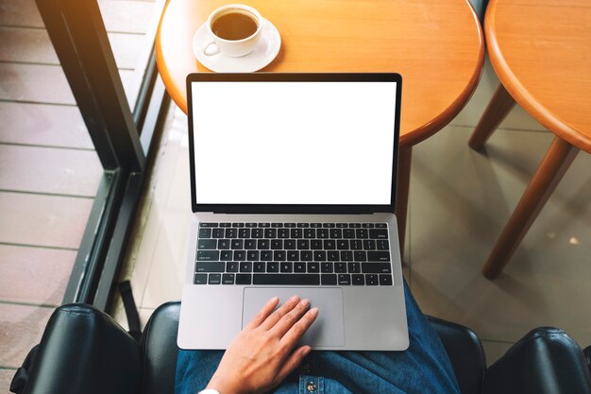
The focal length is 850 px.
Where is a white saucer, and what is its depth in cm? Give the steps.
Location: (245, 60)
Edge pixels: (195, 57), (280, 46)
Size in pixels = sqrt((280 - 195)^2 + (57 - 46)^2) = 86 px
True size ≈ 13.1 cm
Depth = focal length * true size / size in pixels = 850 * 13.1 / 86 = 129.5 cm
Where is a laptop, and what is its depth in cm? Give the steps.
Location: (295, 207)
Edge pixels: (285, 75), (304, 343)
Size in pixels = sqrt((304 - 285)^2 + (343 - 75)^2) = 269 px
True size ≈ 38.7 cm
Depth = focal length * true size / size in pixels = 850 * 38.7 / 269 = 122.3 cm
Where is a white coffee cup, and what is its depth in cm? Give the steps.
Location: (229, 42)
Edge pixels: (204, 54), (258, 11)
Size in pixels = sqrt((258 - 204)^2 + (54 - 11)^2) = 69 px
True size ≈ 10.3 cm
Depth = focal length * true size / size in pixels = 850 * 10.3 / 69 = 126.9 cm
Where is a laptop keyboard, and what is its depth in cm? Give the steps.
Location: (294, 253)
Edge pixels: (197, 253), (388, 253)
Size in pixels = 388 - 197 = 191 px
True size ≈ 27.9 cm
Depth = focal length * true size / size in pixels = 850 * 27.9 / 191 = 124.2 cm
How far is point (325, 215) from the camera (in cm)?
126.7
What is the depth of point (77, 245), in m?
1.68
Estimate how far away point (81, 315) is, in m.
1.10
